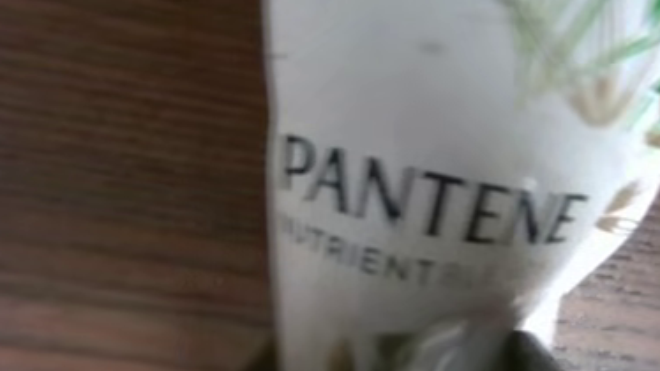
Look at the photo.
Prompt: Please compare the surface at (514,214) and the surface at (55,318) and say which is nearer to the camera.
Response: the surface at (514,214)

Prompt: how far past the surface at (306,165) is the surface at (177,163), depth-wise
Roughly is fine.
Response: about 20 millimetres

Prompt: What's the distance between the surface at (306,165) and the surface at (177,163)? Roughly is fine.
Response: about 30 millimetres

